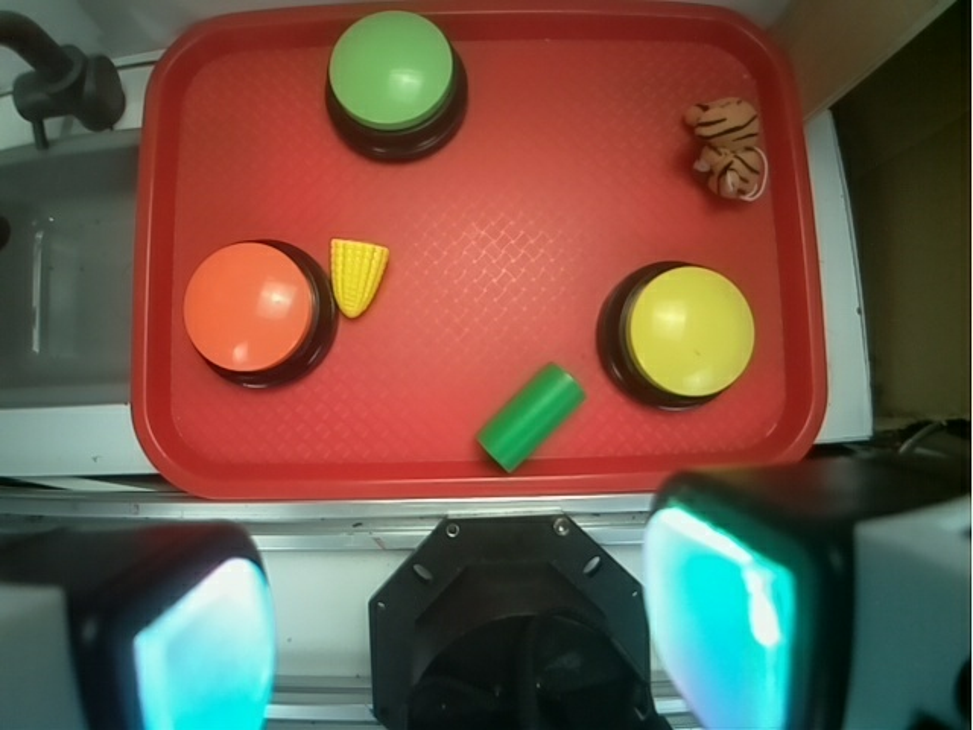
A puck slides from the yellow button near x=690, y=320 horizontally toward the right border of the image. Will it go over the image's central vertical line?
no

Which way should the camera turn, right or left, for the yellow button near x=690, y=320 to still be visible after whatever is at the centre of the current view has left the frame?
right

